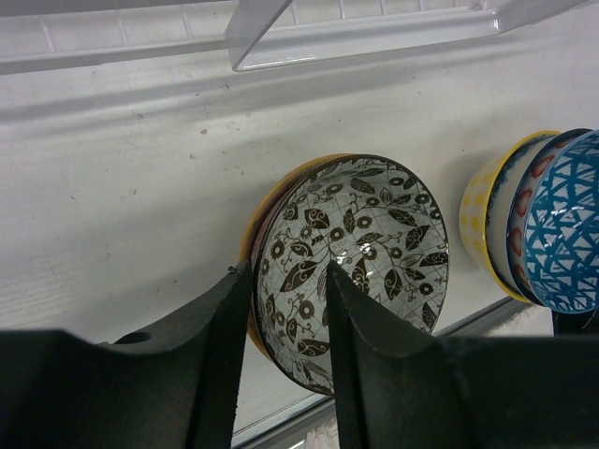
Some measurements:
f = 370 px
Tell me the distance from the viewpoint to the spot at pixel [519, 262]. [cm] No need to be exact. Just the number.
22
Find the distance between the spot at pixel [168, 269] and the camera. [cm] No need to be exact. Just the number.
21
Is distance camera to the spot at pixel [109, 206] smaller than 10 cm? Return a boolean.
False
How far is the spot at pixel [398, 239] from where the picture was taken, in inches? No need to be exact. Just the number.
9
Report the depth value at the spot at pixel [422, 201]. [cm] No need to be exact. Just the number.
19
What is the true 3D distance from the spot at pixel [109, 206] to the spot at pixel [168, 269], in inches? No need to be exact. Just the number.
2
